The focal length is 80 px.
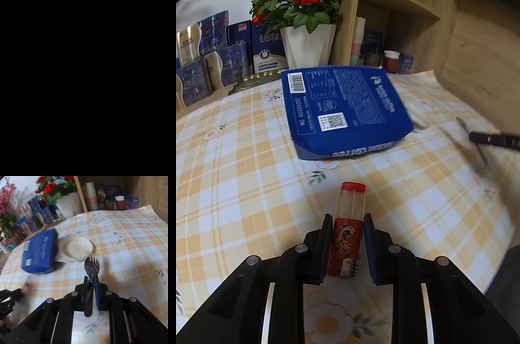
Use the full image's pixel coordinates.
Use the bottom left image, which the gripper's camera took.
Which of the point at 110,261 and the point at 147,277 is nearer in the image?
the point at 147,277

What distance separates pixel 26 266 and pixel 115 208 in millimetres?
592

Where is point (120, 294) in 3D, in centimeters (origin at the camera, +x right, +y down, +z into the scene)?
(7.0, 6.7, 13.3)

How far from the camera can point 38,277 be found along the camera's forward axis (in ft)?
0.726

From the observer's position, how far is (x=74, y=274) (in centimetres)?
19.2

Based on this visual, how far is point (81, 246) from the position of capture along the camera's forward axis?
9.23 inches

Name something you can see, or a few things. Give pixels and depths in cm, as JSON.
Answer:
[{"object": "checked tablecloth", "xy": [136, 253], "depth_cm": 17.7}, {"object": "wrapped black spork", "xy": [91, 266], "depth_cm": 12.8}, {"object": "cream lid", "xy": [76, 249], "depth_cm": 22.9}]

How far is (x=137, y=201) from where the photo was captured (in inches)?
14.47

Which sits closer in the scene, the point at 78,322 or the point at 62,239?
the point at 78,322

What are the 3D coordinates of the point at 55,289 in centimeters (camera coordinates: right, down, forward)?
(-7.1, 7.3, 17.9)

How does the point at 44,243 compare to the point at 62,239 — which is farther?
the point at 62,239

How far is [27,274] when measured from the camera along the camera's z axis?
24.9cm

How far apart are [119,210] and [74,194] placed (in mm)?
291

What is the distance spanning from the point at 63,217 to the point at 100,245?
0.571 meters

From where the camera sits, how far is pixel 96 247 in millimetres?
229

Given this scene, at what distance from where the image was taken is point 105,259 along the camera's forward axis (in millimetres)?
194

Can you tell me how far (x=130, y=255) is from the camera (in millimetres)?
179

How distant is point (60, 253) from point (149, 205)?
1.953 ft
